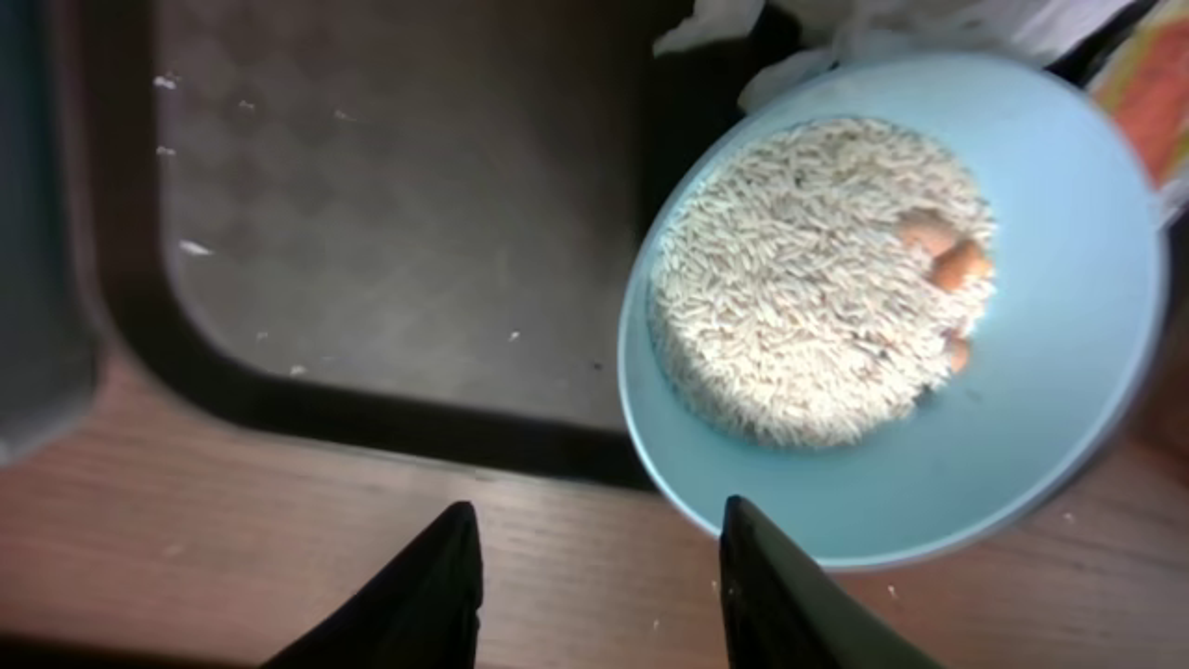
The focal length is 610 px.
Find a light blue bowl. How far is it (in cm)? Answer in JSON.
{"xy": [885, 500], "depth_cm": 16.7}
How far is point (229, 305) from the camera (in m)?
0.17
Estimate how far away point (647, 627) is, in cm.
21.9
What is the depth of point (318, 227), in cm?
16.5
